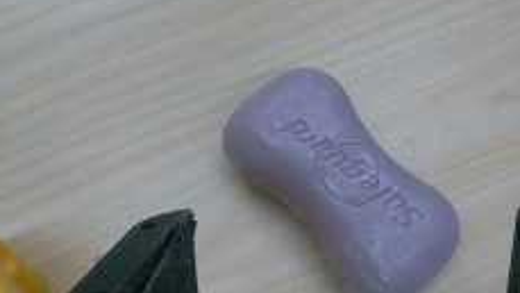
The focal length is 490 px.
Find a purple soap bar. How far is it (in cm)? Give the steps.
Location: (380, 221)
Opposite edges: (255, 95), (426, 280)
Size in pixels = sqrt((426 - 255)**2 + (280 - 95)**2) = 252 px
Real size ~ 8.9 cm
Distance = focal length * real size / size in pixels = 490 * 8.9 / 252 = 17.3 cm
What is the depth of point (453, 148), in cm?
21.1
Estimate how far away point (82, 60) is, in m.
0.197
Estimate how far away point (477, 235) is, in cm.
20.4
